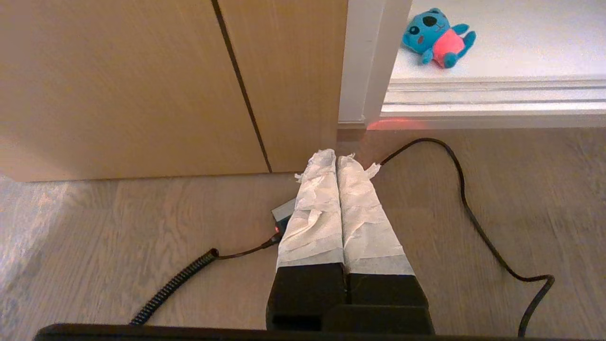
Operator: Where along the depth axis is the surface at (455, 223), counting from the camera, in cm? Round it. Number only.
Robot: 72
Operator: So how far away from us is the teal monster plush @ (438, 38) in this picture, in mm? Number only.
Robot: 775
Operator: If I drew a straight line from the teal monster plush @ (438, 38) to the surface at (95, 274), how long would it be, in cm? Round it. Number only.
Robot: 101
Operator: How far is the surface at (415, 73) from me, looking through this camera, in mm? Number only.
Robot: 811
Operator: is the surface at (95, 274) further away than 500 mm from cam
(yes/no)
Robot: yes
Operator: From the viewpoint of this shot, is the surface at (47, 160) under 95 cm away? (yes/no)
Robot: yes
